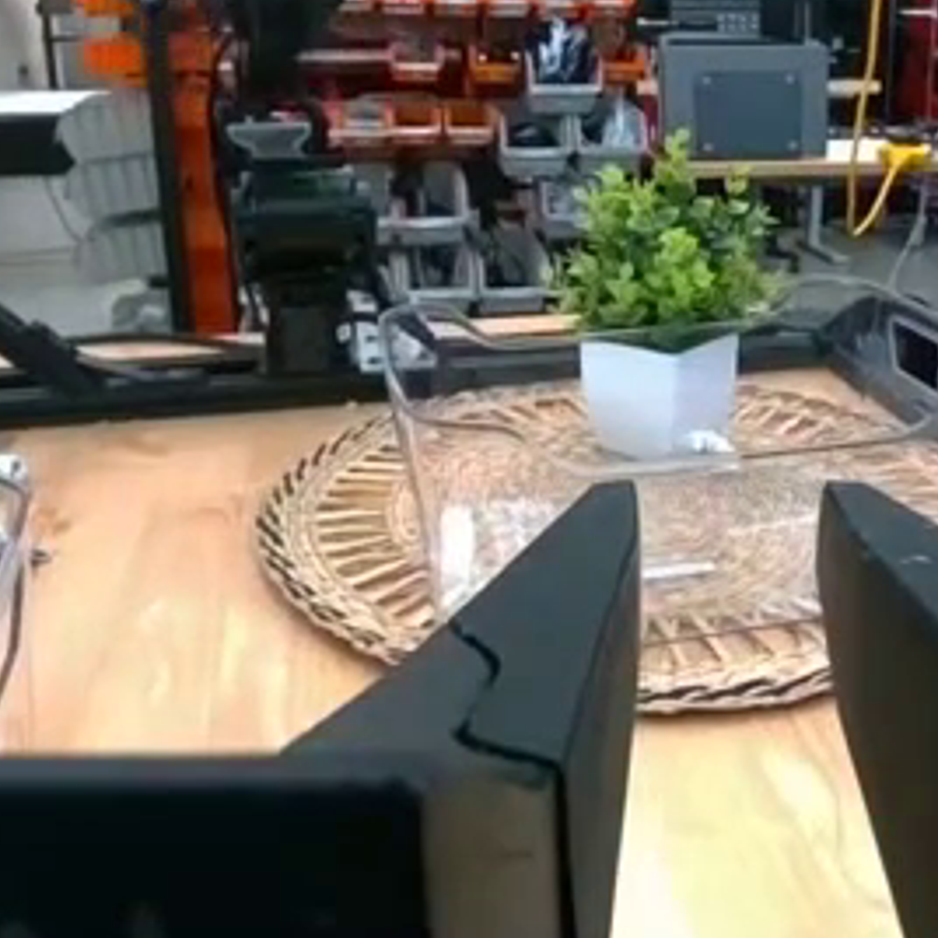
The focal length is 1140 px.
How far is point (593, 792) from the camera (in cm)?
6.9
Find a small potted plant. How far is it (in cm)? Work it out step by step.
Pixel: (666, 285)
Opposite edges: (561, 266), (740, 324)
Size in pixels = √((740 − 561)² + (324 − 266)²) = 188 px
Physical size ≈ 10.6 cm
Depth = focal length × physical size / size in pixels = 1140 × 10.6 / 188 = 64.3 cm
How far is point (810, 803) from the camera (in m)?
0.368
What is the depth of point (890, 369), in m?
0.633
